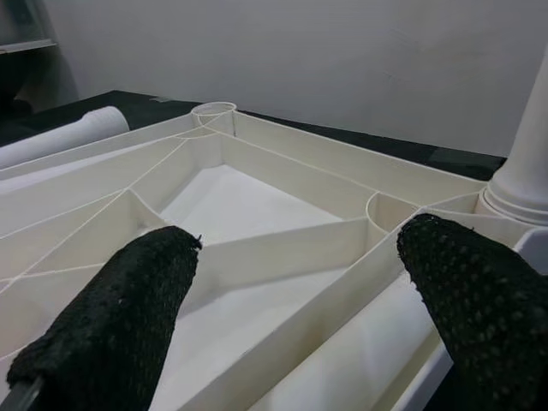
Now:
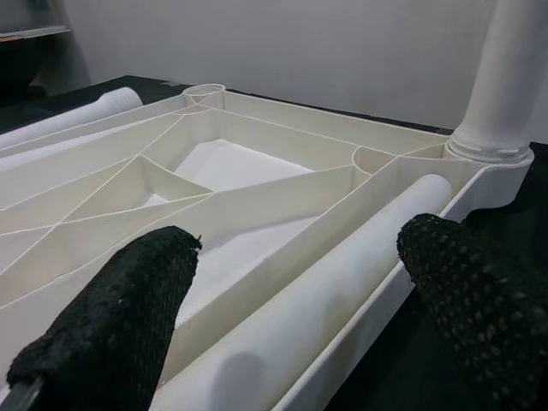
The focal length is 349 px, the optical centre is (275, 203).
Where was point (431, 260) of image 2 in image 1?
on the gripper
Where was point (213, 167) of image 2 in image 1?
[214, 204]
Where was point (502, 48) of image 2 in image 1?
out of view
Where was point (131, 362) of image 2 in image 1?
on the gripper
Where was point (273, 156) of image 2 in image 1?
[281, 192]
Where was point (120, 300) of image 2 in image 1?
on the gripper
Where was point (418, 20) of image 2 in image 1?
[439, 47]
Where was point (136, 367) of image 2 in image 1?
on the gripper
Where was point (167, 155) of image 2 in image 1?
[163, 188]
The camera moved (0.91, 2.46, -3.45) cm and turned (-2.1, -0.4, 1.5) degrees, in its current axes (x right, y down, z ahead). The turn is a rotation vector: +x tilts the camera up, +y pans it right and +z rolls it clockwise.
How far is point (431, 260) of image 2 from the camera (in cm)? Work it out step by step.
Same point in image 1: it moves with the camera, so can't triangulate
Estimated depth ≈ 8.5 cm
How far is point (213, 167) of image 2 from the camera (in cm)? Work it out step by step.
Same point in image 1: (214, 204)
Lens distortion: small
Without the rotation = (214, 204) rotated by (2.1, 0.4, -1.5) degrees = (216, 193)
Shift in y = 193 − 167 = 26 px
Pixels from centre = 193 − 203 = -10 px
Depth = (focal length × move down − pixels from centre × move ahead) ÷ shift = (349 × 2.46 − (-10) × (-3.45)) ÷ 26 = (858.54 − 34.5) ÷ 26 = 824.04 ÷ 26 = 31.7 cm
